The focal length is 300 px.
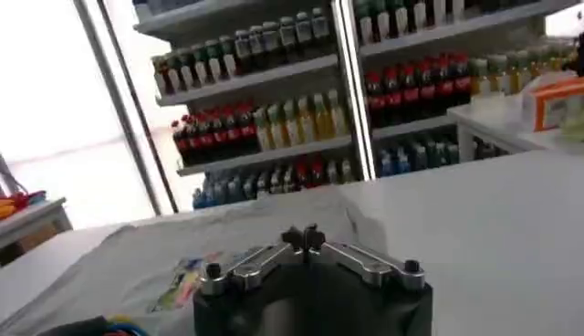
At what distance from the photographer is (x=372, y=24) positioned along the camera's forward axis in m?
1.285

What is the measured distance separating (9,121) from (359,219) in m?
3.026

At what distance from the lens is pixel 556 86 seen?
709 mm

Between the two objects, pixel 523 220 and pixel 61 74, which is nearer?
pixel 523 220

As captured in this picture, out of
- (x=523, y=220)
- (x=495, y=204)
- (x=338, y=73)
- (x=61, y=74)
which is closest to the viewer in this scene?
(x=523, y=220)

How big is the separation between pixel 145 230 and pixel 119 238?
6.0cm

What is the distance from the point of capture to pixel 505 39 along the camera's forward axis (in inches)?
59.20

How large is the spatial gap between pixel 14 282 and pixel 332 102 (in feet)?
3.889

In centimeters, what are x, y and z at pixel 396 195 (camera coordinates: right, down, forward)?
(19.0, 4.1, 56.8)

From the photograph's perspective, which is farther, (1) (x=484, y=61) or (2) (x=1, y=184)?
(2) (x=1, y=184)

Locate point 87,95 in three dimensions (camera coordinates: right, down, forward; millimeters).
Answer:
(-1531, -574, 2196)

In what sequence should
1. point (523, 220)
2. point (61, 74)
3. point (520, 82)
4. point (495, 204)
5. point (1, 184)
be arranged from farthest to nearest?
point (1, 184)
point (61, 74)
point (520, 82)
point (495, 204)
point (523, 220)

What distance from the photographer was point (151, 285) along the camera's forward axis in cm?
46.8

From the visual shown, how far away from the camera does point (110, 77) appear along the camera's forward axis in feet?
6.882

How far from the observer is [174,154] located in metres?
2.223

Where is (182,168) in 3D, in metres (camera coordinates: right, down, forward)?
(-0.583, -0.027, 1.548)

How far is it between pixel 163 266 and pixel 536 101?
0.868m

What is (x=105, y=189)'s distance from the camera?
2.430 meters

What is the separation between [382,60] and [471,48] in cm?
45.4

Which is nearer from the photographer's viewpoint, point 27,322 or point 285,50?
point 27,322

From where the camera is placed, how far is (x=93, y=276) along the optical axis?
53.8 cm

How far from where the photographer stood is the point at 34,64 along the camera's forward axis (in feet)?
7.138

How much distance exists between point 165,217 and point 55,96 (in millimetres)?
2213
